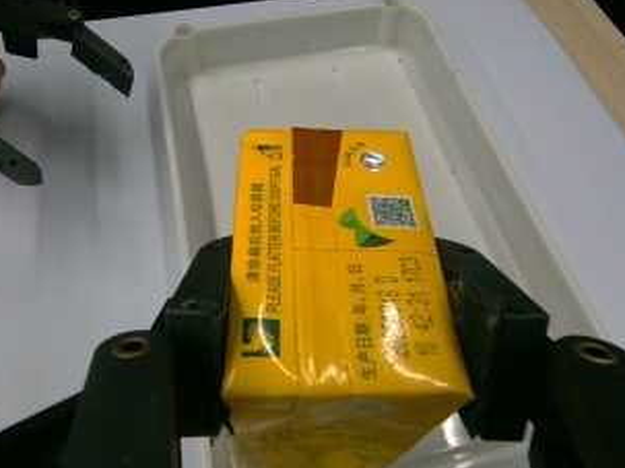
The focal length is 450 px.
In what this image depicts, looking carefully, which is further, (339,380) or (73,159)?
(73,159)

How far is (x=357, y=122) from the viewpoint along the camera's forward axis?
0.343m

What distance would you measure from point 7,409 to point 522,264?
308 mm

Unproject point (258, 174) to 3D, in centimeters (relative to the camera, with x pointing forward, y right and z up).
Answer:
(9.5, -1.1, 1.3)

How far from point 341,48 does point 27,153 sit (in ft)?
0.850

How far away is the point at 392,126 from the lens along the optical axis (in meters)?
0.343

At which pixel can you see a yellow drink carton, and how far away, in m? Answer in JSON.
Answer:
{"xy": [339, 289], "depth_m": 0.081}

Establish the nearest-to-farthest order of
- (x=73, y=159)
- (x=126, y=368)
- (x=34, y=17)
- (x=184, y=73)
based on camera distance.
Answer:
(x=126, y=368) → (x=34, y=17) → (x=73, y=159) → (x=184, y=73)

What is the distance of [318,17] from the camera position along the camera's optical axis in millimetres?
351

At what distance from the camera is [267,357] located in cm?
7.3

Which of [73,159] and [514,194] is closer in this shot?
[514,194]

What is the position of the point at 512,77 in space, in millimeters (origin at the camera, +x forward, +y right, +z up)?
(376, 164, 129)

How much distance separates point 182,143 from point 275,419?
0.258m

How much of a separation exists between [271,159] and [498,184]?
0.230m

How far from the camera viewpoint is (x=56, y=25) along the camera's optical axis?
0.822 ft

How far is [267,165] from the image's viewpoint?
0.096 m

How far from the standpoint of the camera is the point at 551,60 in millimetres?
388

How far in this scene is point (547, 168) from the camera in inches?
13.10
